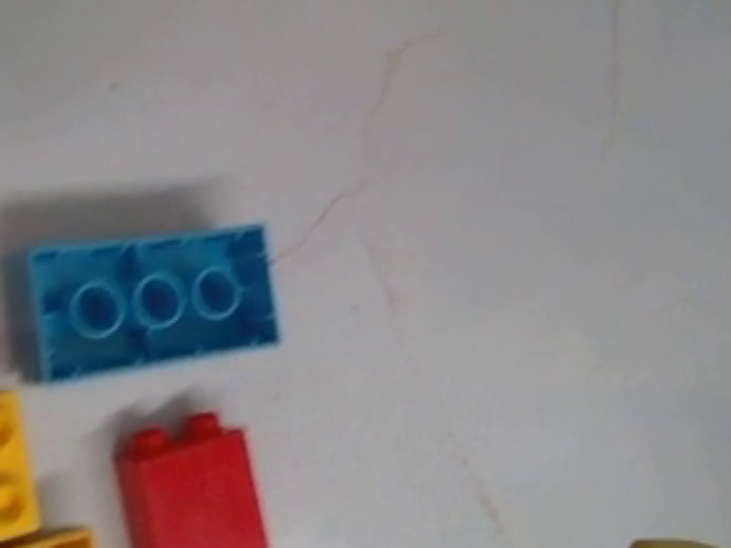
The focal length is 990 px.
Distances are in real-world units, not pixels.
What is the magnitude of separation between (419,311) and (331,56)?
0.083 meters

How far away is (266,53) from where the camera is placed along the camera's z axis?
0.285 metres

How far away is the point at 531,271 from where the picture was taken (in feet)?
1.125

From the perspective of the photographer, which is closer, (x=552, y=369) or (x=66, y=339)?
(x=66, y=339)

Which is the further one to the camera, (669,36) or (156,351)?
(669,36)

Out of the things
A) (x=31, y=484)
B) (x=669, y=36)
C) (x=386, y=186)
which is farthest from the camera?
(x=669, y=36)

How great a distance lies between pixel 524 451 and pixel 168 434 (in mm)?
129

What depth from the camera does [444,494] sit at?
311 millimetres

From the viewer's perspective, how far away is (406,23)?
0.319 metres

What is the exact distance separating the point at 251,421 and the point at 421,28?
5.51 inches

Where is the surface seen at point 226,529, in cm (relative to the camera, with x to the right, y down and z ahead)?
(-3.5, 6.4, 24.7)

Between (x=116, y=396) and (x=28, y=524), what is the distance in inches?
1.74

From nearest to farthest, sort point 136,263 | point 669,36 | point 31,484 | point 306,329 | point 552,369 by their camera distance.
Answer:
point 31,484 → point 136,263 → point 306,329 → point 552,369 → point 669,36

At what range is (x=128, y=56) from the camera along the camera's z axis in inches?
10.13

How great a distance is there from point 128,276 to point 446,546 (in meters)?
0.139

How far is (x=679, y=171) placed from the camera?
0.397 m

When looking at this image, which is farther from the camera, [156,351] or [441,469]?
[441,469]

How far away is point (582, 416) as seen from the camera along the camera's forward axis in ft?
1.151

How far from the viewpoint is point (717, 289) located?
404mm

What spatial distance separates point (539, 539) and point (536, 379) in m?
0.052

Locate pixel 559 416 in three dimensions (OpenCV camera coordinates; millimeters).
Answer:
(64, 47, 345)

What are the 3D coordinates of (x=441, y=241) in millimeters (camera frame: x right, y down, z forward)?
(23, -11, 320)

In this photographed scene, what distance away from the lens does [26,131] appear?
23.8cm
